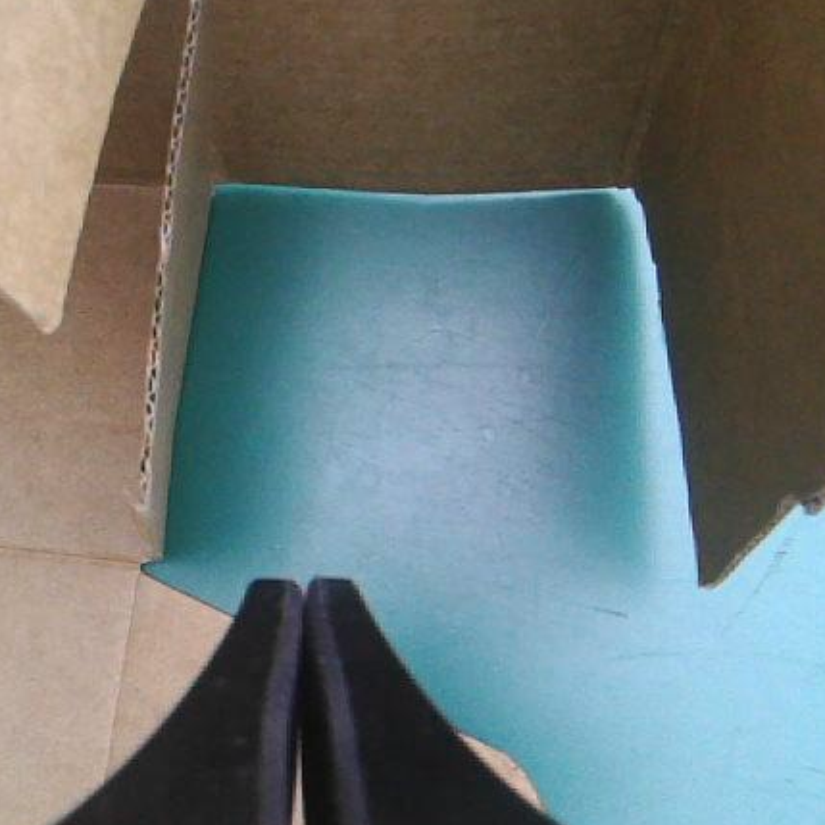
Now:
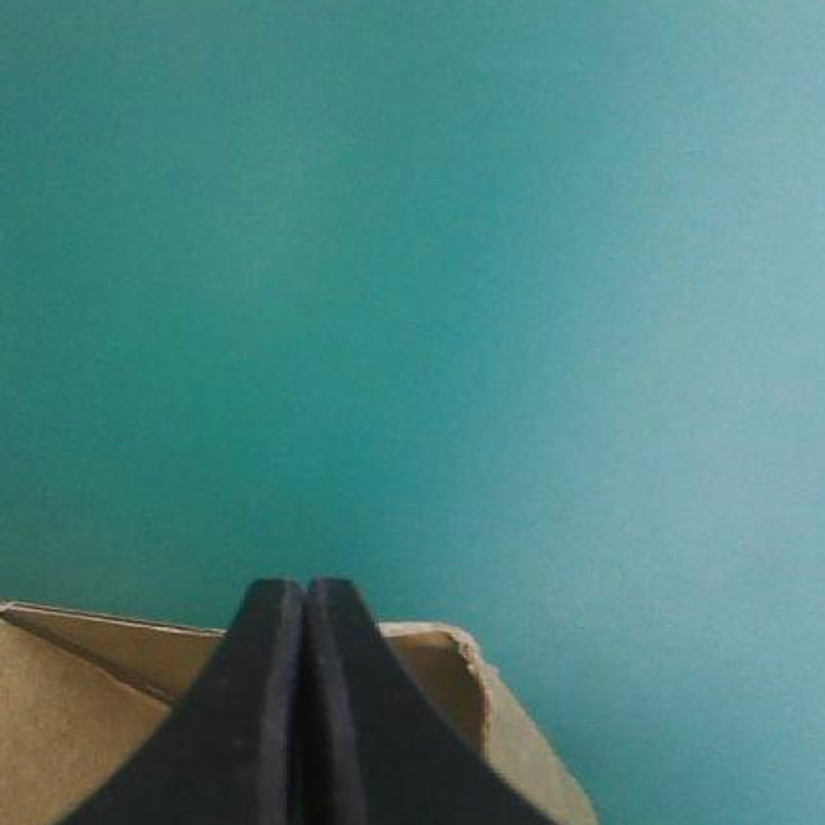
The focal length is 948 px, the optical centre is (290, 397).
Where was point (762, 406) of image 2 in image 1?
out of view
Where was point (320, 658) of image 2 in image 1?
on the gripper
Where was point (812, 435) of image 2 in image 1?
out of view
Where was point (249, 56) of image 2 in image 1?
out of view
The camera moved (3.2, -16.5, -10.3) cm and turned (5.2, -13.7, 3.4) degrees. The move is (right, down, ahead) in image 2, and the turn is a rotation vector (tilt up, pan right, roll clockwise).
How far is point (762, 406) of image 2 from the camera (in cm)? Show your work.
In image 1: out of view, so can't triangulate
Estimated depth: about 33.2 cm
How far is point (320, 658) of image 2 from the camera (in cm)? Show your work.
In image 1: it moves with the camera, so can't triangulate
Estimated depth: about 9.8 cm
